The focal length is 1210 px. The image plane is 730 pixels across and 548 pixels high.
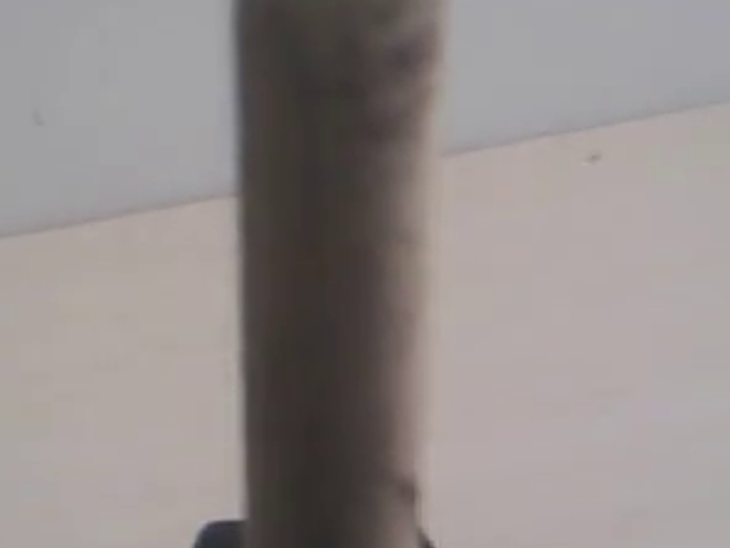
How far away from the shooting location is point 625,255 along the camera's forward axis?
40.1 cm

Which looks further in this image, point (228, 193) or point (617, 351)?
point (228, 193)

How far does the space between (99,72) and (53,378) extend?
0.117 meters

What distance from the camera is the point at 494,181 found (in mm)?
444

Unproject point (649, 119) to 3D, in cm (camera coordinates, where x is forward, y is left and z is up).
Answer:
(48.1, -11.0, 6.0)

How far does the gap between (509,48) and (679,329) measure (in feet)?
0.463

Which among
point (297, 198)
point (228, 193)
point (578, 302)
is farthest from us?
point (228, 193)

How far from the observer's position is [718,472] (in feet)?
1.034

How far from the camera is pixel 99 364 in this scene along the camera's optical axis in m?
0.358

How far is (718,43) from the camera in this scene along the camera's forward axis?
0.485 meters

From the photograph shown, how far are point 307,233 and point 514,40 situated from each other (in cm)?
40.5

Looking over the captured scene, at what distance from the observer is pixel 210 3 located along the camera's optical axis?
0.411 meters

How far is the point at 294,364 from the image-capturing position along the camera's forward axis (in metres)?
0.068

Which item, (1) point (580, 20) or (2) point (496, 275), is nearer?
(2) point (496, 275)

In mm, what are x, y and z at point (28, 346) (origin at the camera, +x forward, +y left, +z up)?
(365, 103, -22)

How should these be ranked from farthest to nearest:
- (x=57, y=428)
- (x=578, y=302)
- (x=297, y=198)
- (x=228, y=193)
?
(x=228, y=193) → (x=578, y=302) → (x=57, y=428) → (x=297, y=198)

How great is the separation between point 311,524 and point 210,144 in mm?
379

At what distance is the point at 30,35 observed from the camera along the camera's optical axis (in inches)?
15.72

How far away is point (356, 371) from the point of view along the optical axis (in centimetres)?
6.9

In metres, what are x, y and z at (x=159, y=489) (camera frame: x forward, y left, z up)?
(0.313, 0.053, -0.056)

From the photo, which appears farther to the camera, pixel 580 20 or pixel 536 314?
pixel 580 20

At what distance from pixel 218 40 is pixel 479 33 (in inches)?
3.86

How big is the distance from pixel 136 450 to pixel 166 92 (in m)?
0.150
